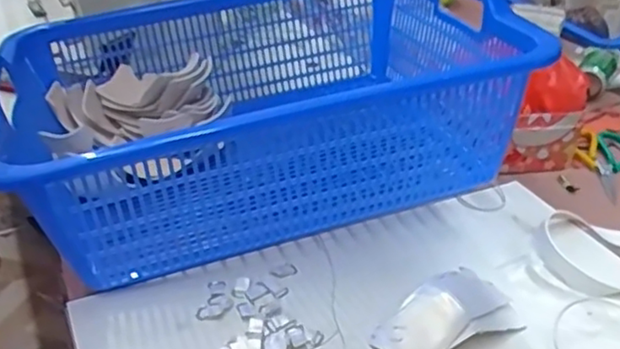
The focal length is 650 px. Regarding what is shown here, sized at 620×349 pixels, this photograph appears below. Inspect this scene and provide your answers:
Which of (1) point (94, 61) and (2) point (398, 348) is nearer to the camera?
(2) point (398, 348)

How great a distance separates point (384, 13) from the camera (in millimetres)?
905

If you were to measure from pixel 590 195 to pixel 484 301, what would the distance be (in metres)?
0.455

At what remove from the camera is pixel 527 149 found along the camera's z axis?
37.38 inches

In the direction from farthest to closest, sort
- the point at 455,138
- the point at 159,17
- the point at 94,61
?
the point at 94,61 → the point at 159,17 → the point at 455,138

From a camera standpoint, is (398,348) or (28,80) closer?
(398,348)

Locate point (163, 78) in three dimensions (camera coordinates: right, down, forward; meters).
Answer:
(-0.167, -0.109, 0.739)

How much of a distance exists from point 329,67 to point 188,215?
16.89 inches

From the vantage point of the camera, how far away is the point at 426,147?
623 mm

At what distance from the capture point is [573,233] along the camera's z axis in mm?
714

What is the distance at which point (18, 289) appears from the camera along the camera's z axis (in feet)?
5.328

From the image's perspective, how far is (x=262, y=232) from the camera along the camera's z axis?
62.6cm

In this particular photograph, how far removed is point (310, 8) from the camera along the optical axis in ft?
2.920

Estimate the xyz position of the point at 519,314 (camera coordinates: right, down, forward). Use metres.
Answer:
(0.192, 0.128, 0.591)

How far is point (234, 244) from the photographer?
2.061ft

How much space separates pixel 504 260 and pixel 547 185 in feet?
1.123

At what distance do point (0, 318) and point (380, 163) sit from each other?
128.7 centimetres

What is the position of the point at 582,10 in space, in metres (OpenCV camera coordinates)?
(0.594, -0.358, 1.409)

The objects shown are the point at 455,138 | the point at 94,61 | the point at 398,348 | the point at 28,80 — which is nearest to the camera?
the point at 398,348

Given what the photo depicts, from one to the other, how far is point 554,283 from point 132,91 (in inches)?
20.62

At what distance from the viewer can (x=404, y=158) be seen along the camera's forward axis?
62.1cm

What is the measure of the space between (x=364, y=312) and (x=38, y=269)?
1.298 meters
